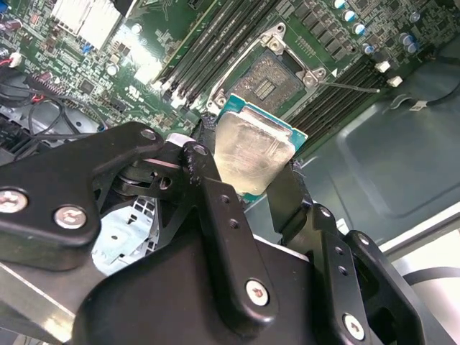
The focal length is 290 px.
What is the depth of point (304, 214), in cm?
12.1
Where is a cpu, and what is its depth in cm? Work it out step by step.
Pixel: (253, 146)
Endpoints: (215, 131), (280, 169)
Apparent size = √((280 − 215)² + (169 − 131)²) = 75 px
Real size ≈ 4.0 cm
Distance from the camera = focal length × real size / apparent size = 290 × 4.0 / 75 = 15.5 cm
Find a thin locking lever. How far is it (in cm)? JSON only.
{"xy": [350, 87], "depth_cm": 26.9}
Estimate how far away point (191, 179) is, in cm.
9.8
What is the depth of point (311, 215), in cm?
11.6
